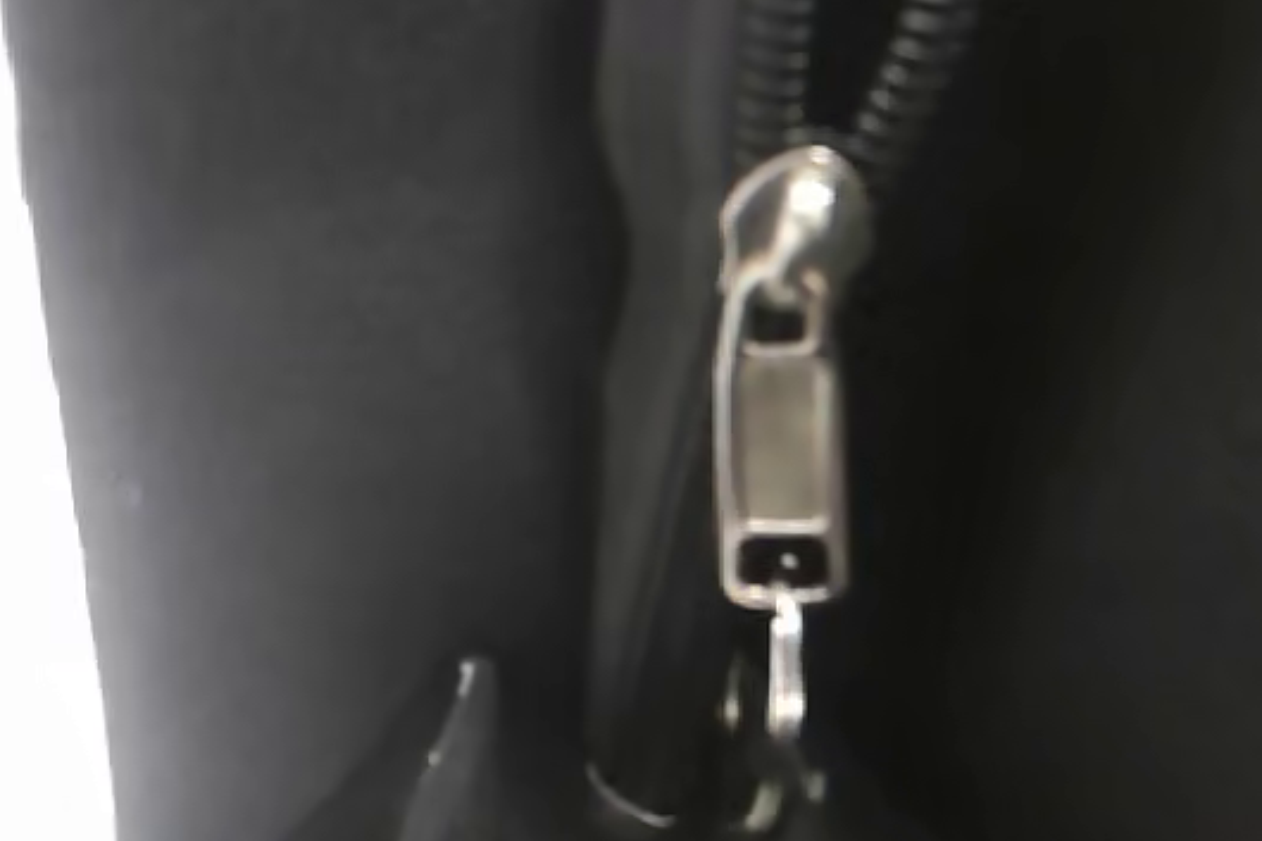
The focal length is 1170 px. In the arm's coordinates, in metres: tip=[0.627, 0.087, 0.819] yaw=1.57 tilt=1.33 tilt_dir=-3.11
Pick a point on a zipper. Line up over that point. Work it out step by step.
Zipper: pixel (782, 458)
Going straight down, the gripper lands at: (605, 741)
Error right in the picture: about 0.018 m
Error up in the picture: about -0.008 m, after correcting for the viewing angle (in raw pixels, the point is above the landing spot)
Picture right, in the arm's axes = (cos(yaw), sin(yaw)) = (cos(1.57), sin(1.57)) = (0.001, 1.000)
Picture up, in the arm's axes = (-sin(yaw), cos(yaw)) = (-1.000, 0.001)
Move = error right * picture right + error up * picture up = 0.018 * (0.001, 1.000) + (-0.008) * (-1.000, 0.001) = (0.008, 0.018) m
Target = tip + move = (0.627, 0.087) + (0.008, 0.018) = (0.635, 0.105) m
Distance to move = sqrt(0.008^2 + 0.018^2) = 0.01970 m
Already lined up (within 0.02 m)? 0.01970 < 0.02, so yes
